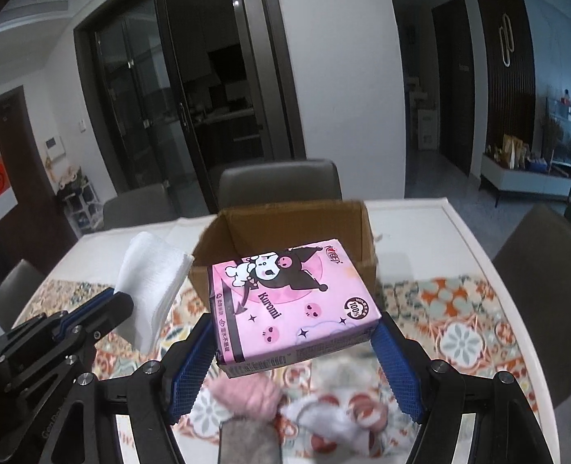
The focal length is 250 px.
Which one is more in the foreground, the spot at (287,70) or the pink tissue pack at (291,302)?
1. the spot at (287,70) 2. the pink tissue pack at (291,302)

2

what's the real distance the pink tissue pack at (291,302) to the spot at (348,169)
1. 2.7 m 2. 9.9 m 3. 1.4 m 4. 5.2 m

3

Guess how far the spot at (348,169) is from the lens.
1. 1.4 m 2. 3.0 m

1

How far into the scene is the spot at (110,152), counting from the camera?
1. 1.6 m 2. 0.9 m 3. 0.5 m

1

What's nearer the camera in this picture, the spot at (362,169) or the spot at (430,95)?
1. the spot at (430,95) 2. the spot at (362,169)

2

